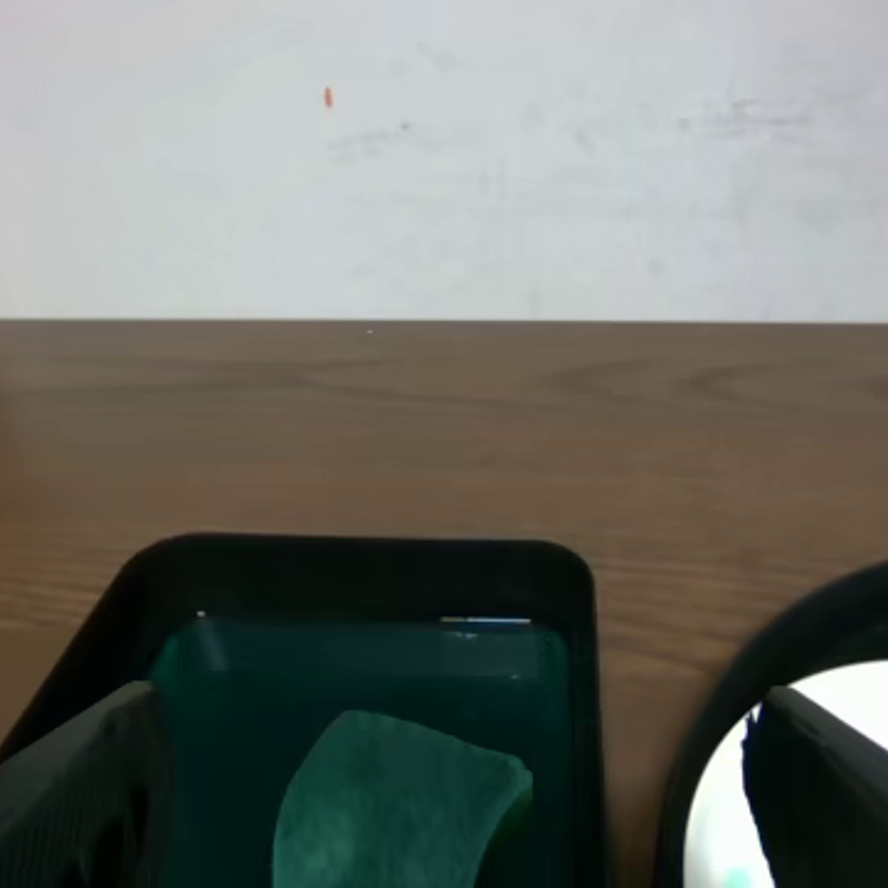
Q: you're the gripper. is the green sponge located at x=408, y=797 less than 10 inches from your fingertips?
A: yes
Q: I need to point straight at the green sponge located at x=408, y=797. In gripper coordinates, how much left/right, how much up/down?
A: 0.6 inches to the left / 4.9 inches down
